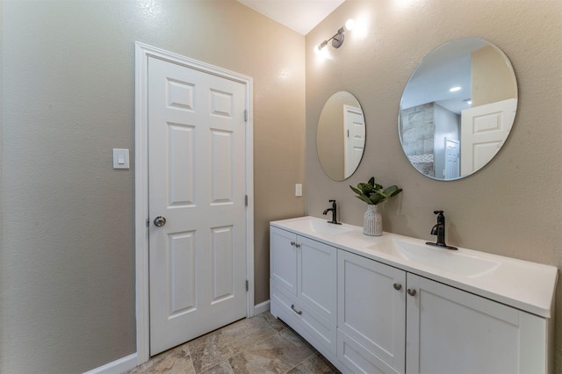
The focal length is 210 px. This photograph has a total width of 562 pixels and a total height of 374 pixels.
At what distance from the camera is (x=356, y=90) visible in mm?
1770

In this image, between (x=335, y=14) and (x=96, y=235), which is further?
(x=335, y=14)

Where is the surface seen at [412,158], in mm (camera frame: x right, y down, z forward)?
(869, -189, 1421)

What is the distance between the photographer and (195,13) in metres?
1.63

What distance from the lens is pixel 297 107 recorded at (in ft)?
7.29

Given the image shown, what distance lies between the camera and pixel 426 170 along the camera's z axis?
135cm

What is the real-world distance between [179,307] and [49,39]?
184 centimetres

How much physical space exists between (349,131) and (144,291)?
195cm

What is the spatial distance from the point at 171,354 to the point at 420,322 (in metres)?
1.60

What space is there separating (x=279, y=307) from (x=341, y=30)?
2.41 m

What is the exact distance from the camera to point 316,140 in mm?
2170

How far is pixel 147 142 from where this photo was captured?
4.76 ft

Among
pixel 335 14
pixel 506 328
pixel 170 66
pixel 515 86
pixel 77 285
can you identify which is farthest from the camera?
pixel 335 14

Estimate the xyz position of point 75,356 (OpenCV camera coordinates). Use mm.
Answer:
(-1211, 1004, 1269)

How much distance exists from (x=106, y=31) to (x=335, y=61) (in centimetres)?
170

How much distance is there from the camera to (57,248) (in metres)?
1.22

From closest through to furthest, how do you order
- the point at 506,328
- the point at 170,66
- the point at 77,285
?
the point at 506,328 → the point at 77,285 → the point at 170,66

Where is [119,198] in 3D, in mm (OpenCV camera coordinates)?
(-1038, 76, 1383)

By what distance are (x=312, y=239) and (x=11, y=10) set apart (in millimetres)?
2094

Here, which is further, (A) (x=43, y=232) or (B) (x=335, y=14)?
(B) (x=335, y=14)

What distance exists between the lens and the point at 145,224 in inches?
57.2

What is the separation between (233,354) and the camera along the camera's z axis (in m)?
1.50

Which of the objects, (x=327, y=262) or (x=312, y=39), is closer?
(x=327, y=262)
